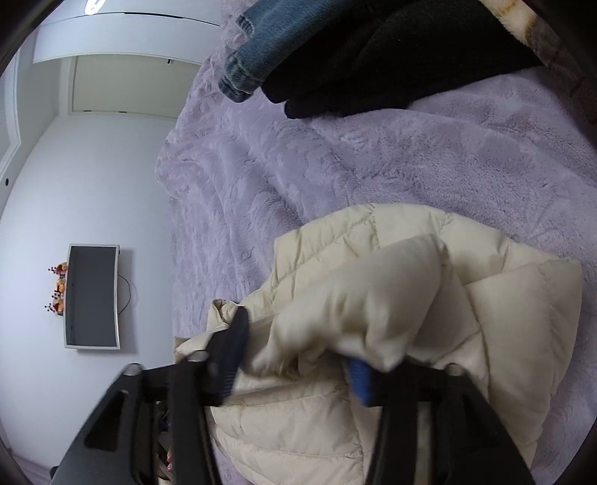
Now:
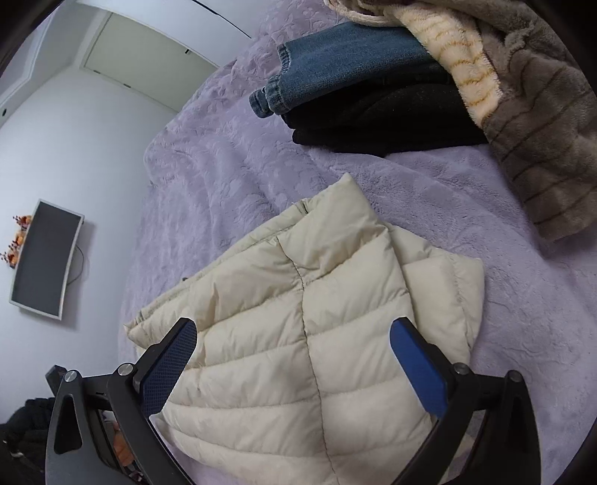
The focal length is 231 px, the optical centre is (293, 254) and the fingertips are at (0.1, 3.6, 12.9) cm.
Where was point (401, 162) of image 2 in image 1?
[431, 109]
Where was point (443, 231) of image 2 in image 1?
[519, 212]
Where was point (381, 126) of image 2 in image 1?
[390, 66]
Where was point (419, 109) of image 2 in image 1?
[434, 30]
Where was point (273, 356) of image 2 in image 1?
[309, 405]
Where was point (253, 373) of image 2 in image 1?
[289, 421]
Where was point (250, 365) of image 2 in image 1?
[285, 412]
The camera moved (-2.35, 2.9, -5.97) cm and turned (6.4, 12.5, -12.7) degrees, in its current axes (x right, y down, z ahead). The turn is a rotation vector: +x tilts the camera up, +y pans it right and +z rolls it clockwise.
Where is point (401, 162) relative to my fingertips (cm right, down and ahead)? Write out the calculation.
Same point in image 1: (431, 109)
Lens distortion: too large to triangulate
Estimated depth ≈ 20.8 cm
Right of the camera ≈ 11.3 cm
Down from the camera ≈ -9.6 cm
From the fingertips = (right, down, depth) - fingertips = (11.3, -9.6, 20.8) - (0.1, 3.6, 12.9) = (11.2, -13.2, 7.9) cm
Would the fingertips close on that exact spot? no
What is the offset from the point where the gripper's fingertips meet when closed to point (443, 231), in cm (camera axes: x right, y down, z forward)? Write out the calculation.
Same point in image 1: (519, 212)
Lens distortion: too large to triangulate
Estimated depth ≈ 15.3 cm
Right of the camera ≈ 11.8 cm
Down from the camera ≈ -1.8 cm
From the fingertips = (right, down, depth) - fingertips = (11.8, -1.8, 15.3) - (0.1, 3.6, 12.9) = (11.7, -5.4, 2.4) cm
Would the fingertips close on that exact spot? no
